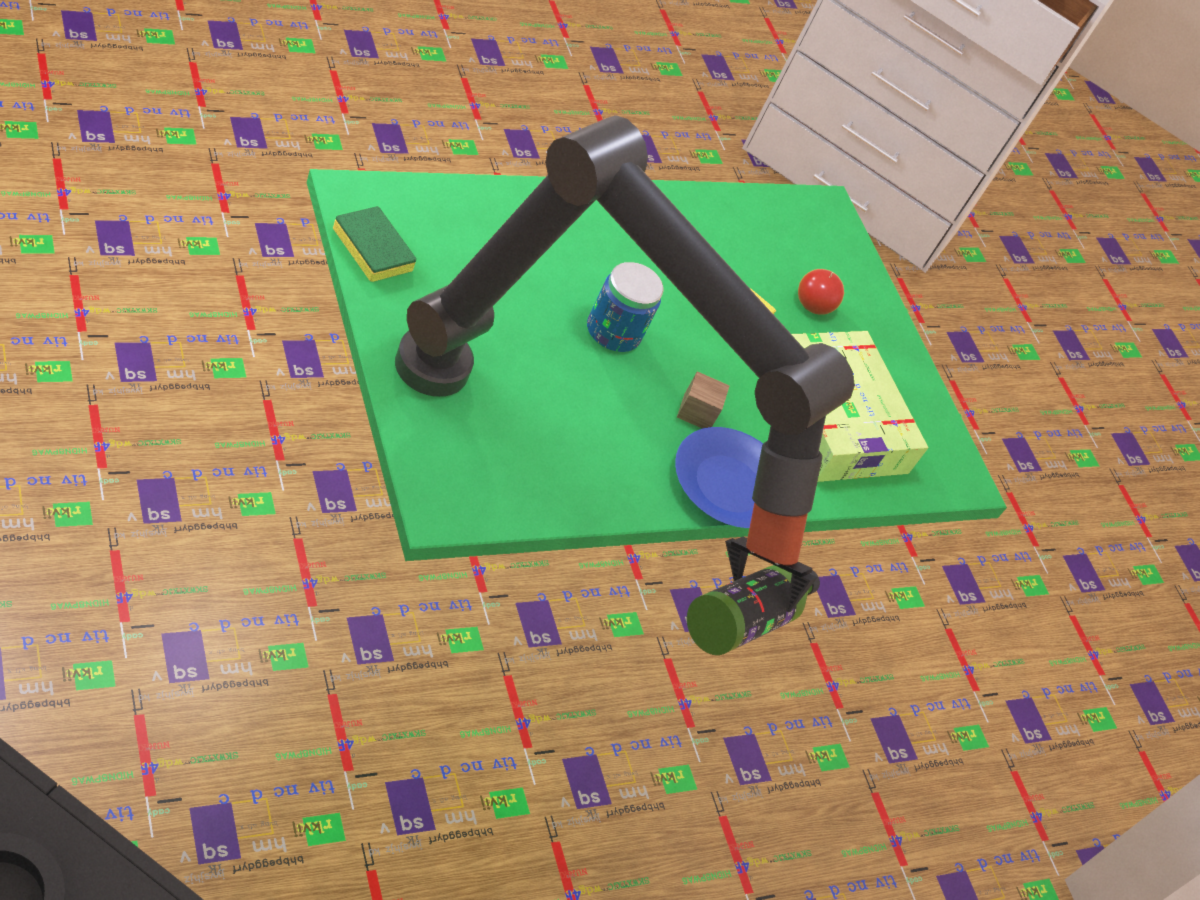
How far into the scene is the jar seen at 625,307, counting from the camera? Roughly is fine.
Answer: 2.2 metres
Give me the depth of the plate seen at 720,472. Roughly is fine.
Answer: 2.1 metres
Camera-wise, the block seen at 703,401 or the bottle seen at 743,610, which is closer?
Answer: The bottle
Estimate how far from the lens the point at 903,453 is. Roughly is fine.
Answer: 2.2 metres
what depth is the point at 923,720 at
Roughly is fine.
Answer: 3.1 metres
